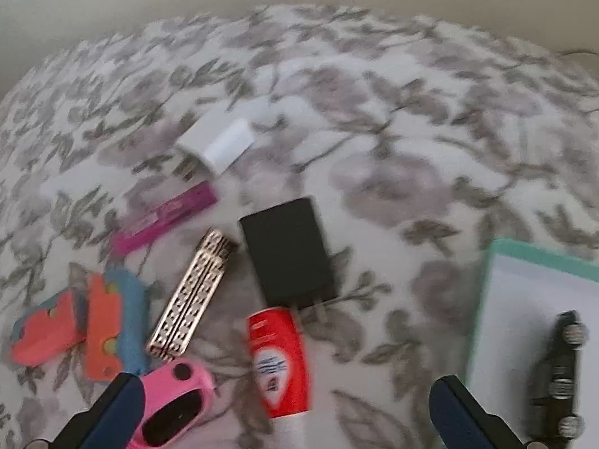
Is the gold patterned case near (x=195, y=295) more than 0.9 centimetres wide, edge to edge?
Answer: yes
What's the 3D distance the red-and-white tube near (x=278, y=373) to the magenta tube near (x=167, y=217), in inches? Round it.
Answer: Roughly 5 inches in a straight line.
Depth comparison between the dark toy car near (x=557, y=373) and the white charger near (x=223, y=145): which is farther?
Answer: The white charger, I'd say.
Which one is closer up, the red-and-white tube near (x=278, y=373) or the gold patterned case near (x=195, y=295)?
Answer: the red-and-white tube
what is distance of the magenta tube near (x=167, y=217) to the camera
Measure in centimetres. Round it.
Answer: Somewhere near 22 centimetres.
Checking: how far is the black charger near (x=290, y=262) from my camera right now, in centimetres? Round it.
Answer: About 17 centimetres.
